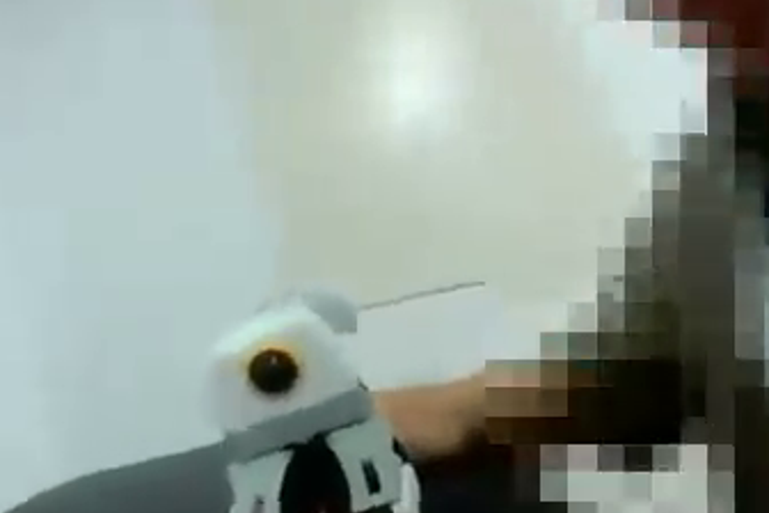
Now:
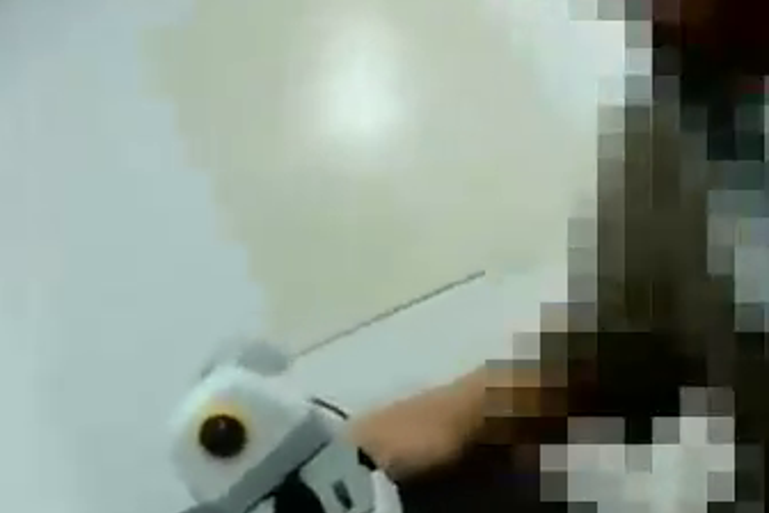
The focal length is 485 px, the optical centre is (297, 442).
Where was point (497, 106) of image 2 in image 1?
[554, 123]
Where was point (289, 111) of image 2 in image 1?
[348, 83]
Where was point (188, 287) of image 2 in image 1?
[213, 236]
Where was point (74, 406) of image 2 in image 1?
[75, 334]
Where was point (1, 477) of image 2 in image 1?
out of view
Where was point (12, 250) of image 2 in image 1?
[42, 169]
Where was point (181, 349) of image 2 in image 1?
[194, 296]
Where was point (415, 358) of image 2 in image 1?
[424, 349]
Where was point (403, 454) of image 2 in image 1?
[408, 437]
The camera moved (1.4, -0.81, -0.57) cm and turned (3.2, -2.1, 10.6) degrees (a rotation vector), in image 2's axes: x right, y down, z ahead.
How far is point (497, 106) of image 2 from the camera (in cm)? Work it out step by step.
Match in image 1: (554, 123)
Lens distortion: too large to triangulate
Depth ≈ 57.3 cm
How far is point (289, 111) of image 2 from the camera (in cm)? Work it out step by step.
Match in image 1: (348, 83)
Lens distortion: too large to triangulate
Depth ≈ 63.0 cm
